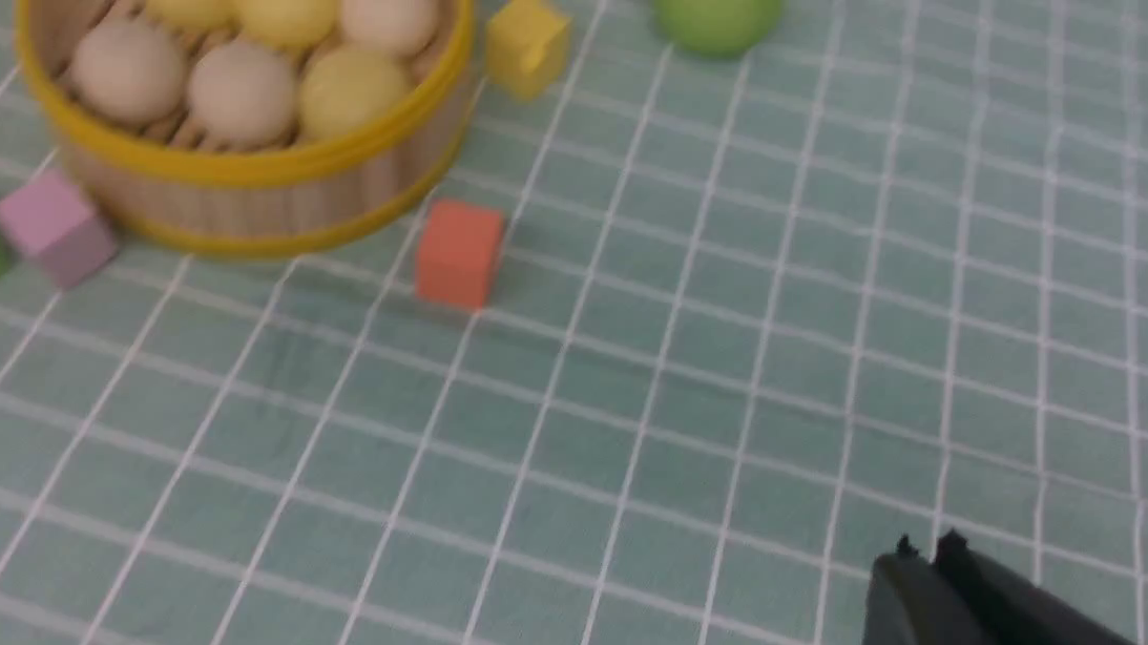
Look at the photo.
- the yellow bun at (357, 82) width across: 0.052 metres
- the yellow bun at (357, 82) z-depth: 0.453 metres
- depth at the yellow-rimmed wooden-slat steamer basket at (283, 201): 0.445 metres
